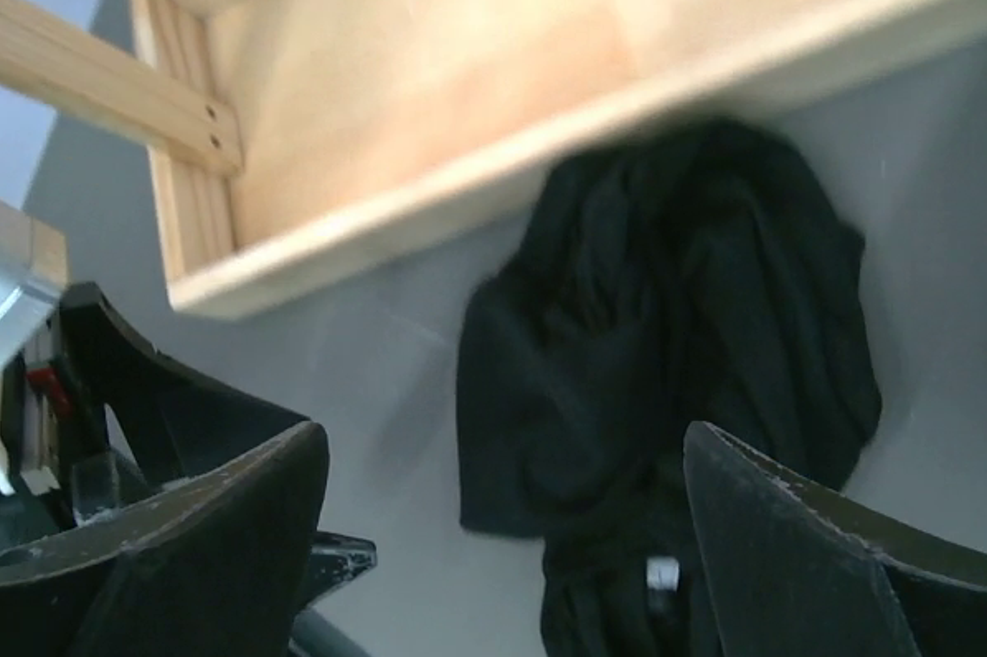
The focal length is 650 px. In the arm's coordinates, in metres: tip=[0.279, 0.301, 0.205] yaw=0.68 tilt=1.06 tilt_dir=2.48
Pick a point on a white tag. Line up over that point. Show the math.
White tag: at (662, 568)
Spot straight below the gripper: (627, 437)
Gap right in the picture ≈ 0.004 m
Gap up in the picture ≈ -0.061 m
Picture right, in the arm's axes = (cos(yaw), sin(yaw)) = (cos(0.68), sin(0.68)) = (0.778, 0.629)
Picture up, in the arm's axes = (-sin(yaw), cos(yaw)) = (-0.629, 0.778)
Move = gap right * picture right + gap up * picture up = 0.004 * (0.778, 0.629) + (-0.061) * (-0.629, 0.778) = (0.041, -0.045) m
Goal = tip + move = (0.279, 0.301) + (0.041, -0.045) = (0.320, 0.256) m
Length of the move = sqrt(0.041^2 + (-0.045)^2) = 0.061 m
Already lined up (within 0.02 m)? 0.061 >= 0.02, so no
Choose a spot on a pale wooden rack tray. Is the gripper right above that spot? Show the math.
Pale wooden rack tray: at (340, 106)
Spot straight below the gripper: (627, 437)
Gap right in the picture ≈ -0.192 m
Gap up in the picture ≈ 0.209 m
Picture right, in the arm's axes = (cos(yaw), sin(yaw)) = (cos(0.68), sin(0.68)) = (0.778, 0.629)
Picture up, in the arm's axes = (-sin(yaw), cos(yaw)) = (-0.629, 0.778)
Move = gap right * picture right + gap up * picture up = -0.192 * (0.778, 0.629) + 0.209 * (-0.629, 0.778) = (-0.281, 0.042) m
Goal = tip + move = (0.279, 0.301) + (-0.281, 0.042) = (-0.002, 0.343) m
Length of the move = sqrt((-0.281)^2 + 0.042^2) = 0.284 m
Lined up (within 0.02 m)? 0.284 >= 0.02, so no
